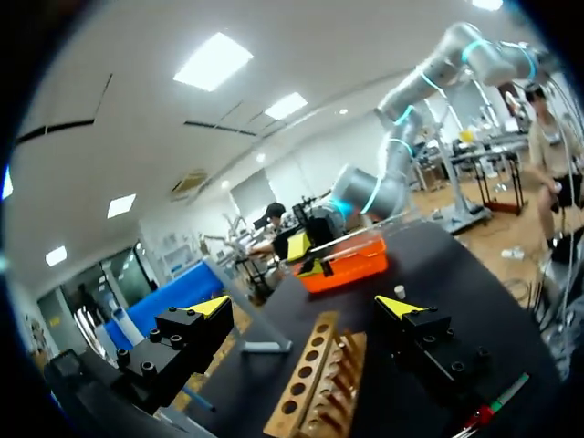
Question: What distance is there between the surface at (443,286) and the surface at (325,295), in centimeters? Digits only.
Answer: 34.5

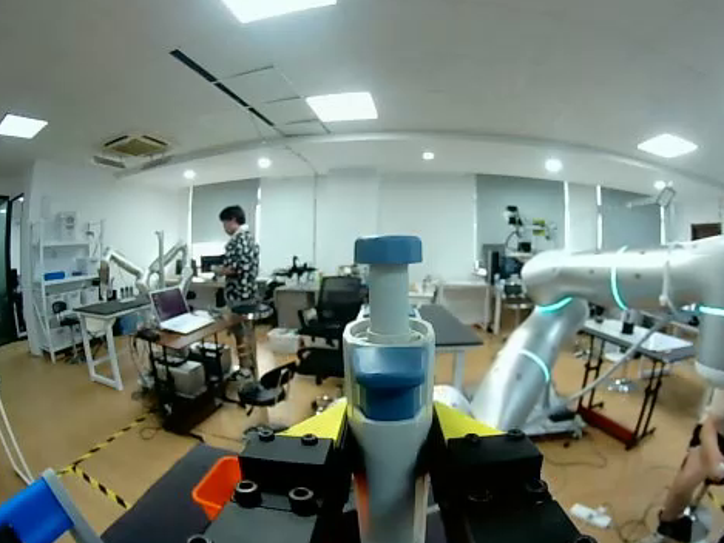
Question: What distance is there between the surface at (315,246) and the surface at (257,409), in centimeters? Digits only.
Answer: 332.3

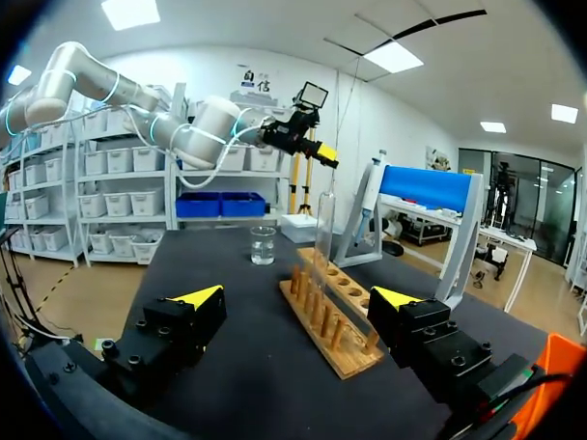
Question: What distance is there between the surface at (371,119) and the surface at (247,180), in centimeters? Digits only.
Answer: 218.8

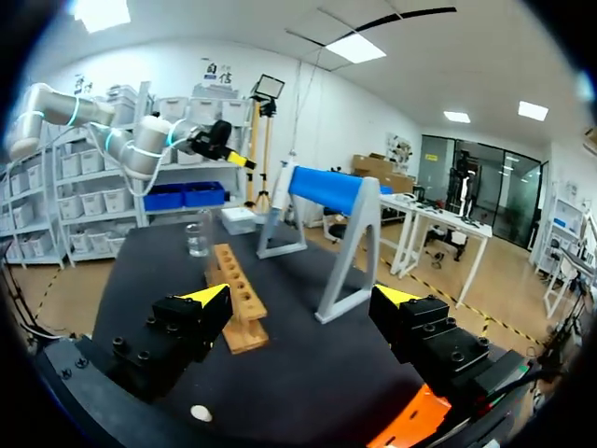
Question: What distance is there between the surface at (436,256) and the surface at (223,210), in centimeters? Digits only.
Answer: 266.2

